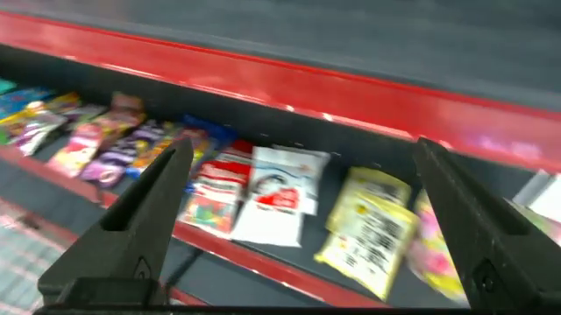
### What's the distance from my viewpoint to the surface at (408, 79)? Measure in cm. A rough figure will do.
21cm

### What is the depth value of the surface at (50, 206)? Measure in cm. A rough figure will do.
117cm

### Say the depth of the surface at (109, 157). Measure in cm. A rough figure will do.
76cm

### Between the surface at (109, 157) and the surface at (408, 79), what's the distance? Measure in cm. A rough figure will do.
78cm

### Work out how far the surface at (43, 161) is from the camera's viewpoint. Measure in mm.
787mm

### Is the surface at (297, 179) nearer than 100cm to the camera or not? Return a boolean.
true

